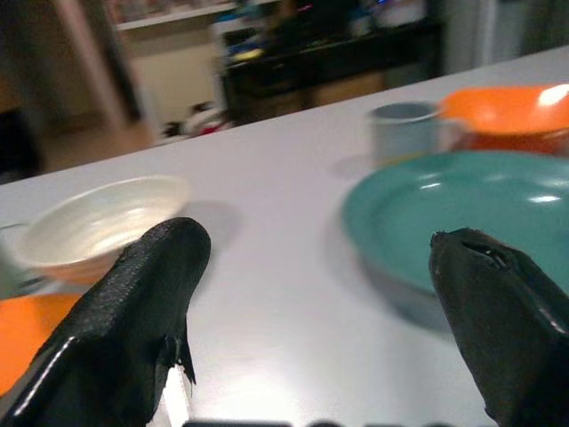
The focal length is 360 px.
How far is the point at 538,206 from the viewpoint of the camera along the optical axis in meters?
0.326

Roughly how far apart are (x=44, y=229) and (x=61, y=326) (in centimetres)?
36.0

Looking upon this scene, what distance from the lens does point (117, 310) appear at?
61 millimetres

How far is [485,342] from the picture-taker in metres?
0.078

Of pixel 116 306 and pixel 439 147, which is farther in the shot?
pixel 439 147

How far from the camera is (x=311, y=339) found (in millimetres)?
256

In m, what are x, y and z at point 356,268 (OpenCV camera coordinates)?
(0.058, 0.046, 0.309)

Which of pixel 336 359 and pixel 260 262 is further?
pixel 260 262

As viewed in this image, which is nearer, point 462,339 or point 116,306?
point 116,306

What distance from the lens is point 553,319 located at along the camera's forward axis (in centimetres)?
6.3

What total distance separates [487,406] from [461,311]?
21 mm

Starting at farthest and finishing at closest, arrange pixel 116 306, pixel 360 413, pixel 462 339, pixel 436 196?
pixel 436 196 → pixel 360 413 → pixel 462 339 → pixel 116 306

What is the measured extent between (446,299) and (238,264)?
26.7 cm

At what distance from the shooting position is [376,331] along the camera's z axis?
0.252 metres

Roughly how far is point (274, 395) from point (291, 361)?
0.025 meters

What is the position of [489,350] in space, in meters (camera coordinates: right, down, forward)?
(0.043, 0.029, 0.077)

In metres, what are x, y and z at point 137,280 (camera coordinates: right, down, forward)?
(-0.028, 0.012, 0.067)

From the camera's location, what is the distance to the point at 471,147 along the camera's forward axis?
414 millimetres

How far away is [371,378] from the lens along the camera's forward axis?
8.76 inches

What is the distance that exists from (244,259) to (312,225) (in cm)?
8.0

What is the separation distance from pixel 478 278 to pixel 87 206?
410 millimetres

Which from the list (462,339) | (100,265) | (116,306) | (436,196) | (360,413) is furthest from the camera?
(436,196)

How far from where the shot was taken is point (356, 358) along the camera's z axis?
0.237 meters
